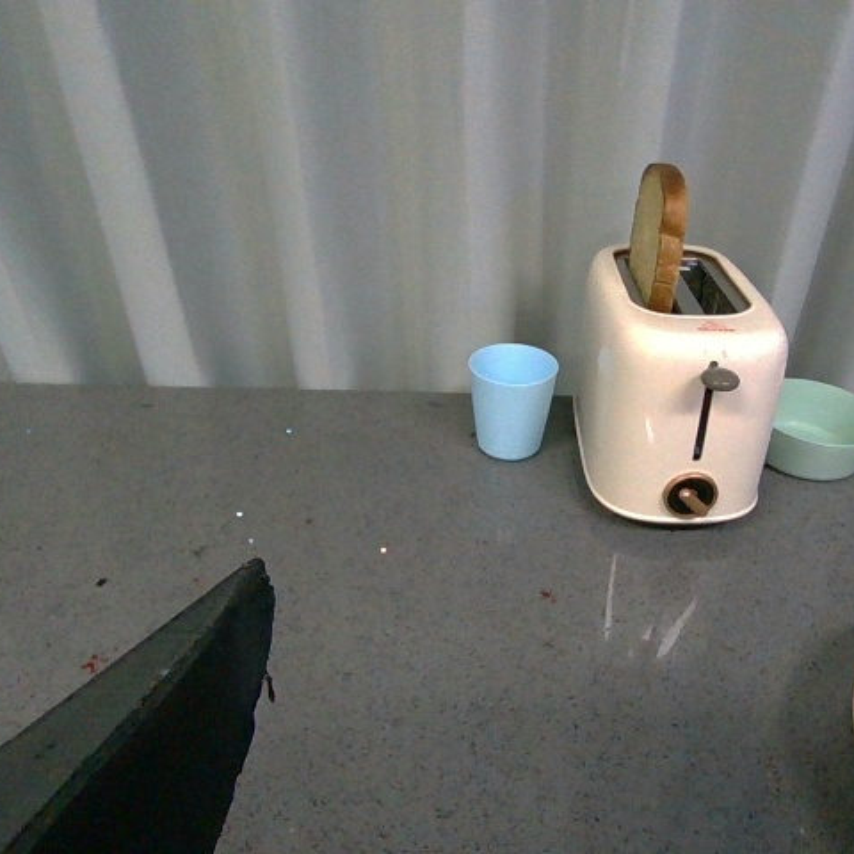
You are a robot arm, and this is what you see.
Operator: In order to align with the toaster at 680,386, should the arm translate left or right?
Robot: Right.
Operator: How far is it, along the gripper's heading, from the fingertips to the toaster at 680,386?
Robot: Approximately 35.7 centimeters.
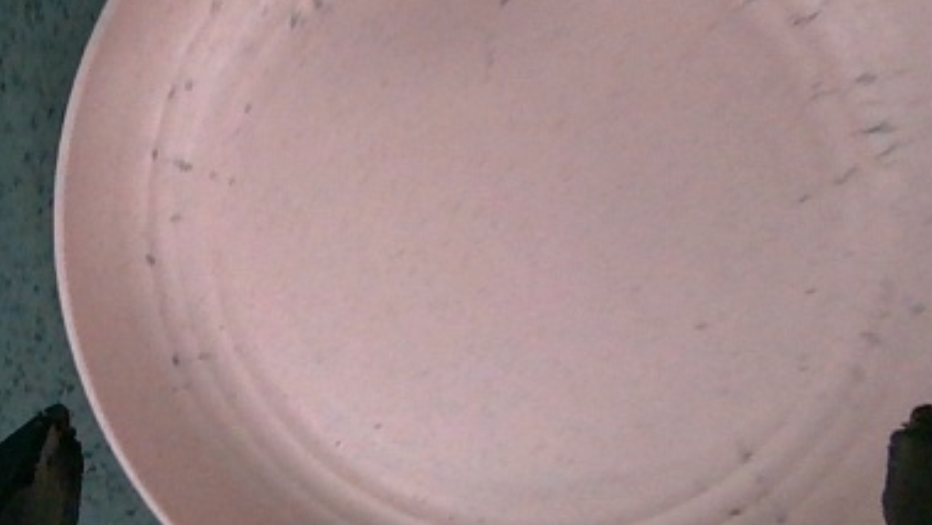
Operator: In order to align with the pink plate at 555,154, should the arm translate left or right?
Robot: Right.
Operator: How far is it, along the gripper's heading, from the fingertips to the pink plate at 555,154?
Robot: Approximately 14.1 centimeters.
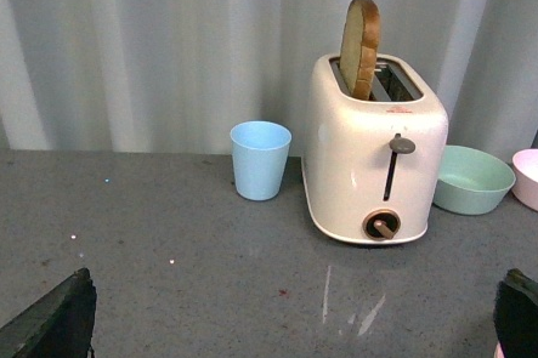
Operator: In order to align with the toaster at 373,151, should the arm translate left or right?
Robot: Right.
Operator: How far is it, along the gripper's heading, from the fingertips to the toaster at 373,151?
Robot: Approximately 35.6 centimeters.
